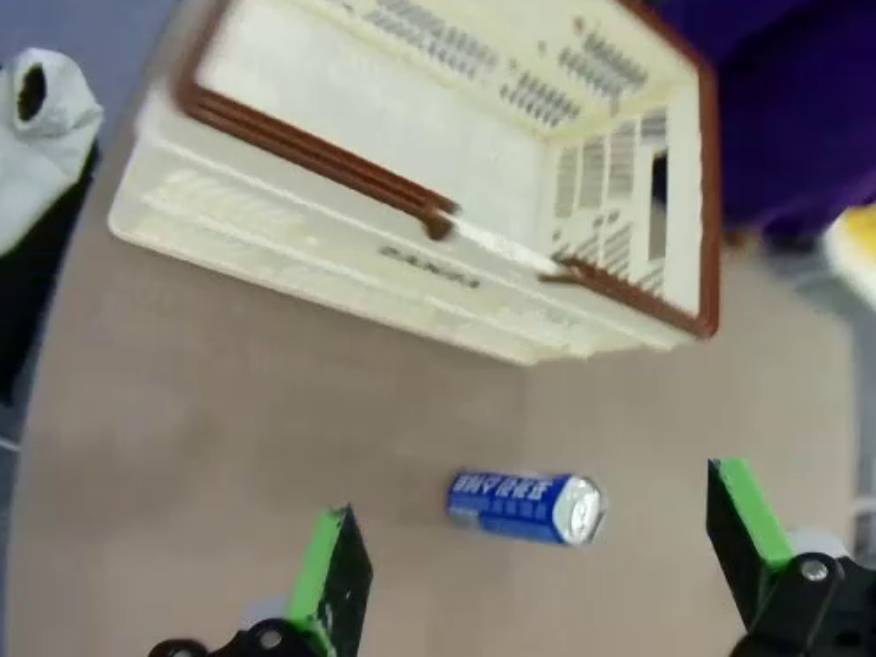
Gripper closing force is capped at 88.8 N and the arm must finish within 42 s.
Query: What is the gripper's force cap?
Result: The gripper's closing force is capped at 88.8 N.
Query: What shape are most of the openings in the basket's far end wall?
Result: Slots
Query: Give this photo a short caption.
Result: Robot gripper above a tabletop
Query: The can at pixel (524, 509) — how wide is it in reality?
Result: 4.7 cm.
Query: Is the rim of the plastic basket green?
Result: No, it's brown.
